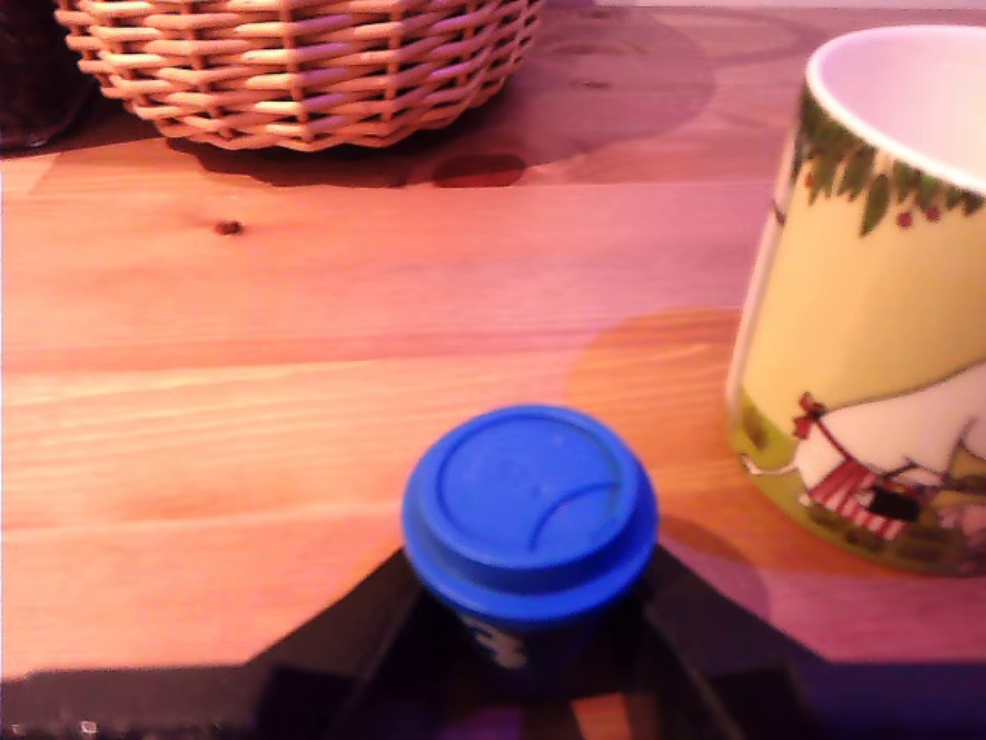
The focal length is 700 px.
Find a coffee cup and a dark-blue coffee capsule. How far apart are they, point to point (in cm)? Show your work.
Coffee cup: at (880, 353), depth ≈ 11.2 cm
Dark-blue coffee capsule: at (527, 501), depth ≈ 8.7 cm
Offset in the image plane ≈ 6.0 cm
Depth offset = 11.2 − 8.7 = 2.5 cm
Straight-line distance = √(offset in the image plane² + depth offset²) = √(6.0² + 2.5²) = 6.5 cm
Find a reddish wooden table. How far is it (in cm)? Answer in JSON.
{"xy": [231, 386], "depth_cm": 17.1}
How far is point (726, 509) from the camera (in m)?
0.145
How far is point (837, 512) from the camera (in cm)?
13.4
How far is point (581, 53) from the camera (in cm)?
36.3
